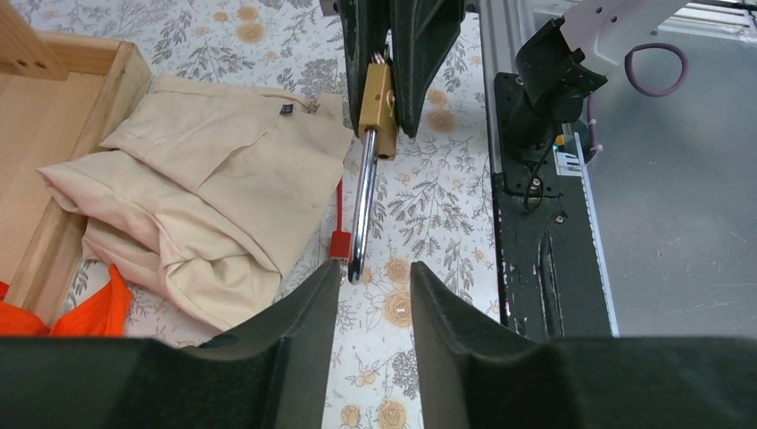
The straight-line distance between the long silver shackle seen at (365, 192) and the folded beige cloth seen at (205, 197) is 27.2 centimetres.
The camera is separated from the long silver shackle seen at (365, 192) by 13.7 centimetres.
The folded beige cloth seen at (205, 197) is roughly 23.8 centimetres across.
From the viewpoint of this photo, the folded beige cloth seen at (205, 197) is 35.8 centimetres away.
